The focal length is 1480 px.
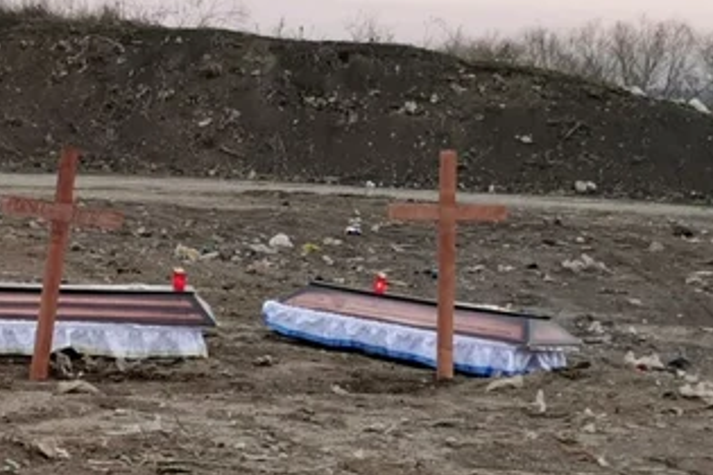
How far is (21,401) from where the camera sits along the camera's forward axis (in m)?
7.05

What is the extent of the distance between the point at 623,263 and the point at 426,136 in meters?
11.5

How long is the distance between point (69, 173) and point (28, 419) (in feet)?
4.80

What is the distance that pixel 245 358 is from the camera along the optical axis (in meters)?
8.89

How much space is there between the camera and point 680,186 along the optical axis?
82.7ft

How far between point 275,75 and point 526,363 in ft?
62.8

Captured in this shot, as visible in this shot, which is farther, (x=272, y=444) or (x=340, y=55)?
(x=340, y=55)

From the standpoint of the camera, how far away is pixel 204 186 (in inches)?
849

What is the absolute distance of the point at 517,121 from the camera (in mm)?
26648

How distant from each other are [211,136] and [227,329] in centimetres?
1621

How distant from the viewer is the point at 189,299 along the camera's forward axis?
29.6 feet

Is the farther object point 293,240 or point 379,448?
point 293,240

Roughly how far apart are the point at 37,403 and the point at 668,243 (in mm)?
10871

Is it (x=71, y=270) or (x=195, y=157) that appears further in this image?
(x=195, y=157)

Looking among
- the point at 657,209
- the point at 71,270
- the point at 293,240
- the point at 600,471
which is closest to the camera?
the point at 600,471

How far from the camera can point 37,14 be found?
2918 centimetres

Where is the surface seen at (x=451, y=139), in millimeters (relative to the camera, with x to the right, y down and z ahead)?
(1681, -1744, 26125)

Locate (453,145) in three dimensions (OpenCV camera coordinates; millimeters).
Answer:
(1704, -1609, 25879)

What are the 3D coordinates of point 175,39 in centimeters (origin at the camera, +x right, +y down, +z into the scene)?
(-349, -382, 2827)

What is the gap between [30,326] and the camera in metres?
8.21

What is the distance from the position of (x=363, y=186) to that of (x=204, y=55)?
211 inches

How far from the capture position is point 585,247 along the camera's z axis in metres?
16.0

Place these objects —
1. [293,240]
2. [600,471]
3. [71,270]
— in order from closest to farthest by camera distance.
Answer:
[600,471], [71,270], [293,240]
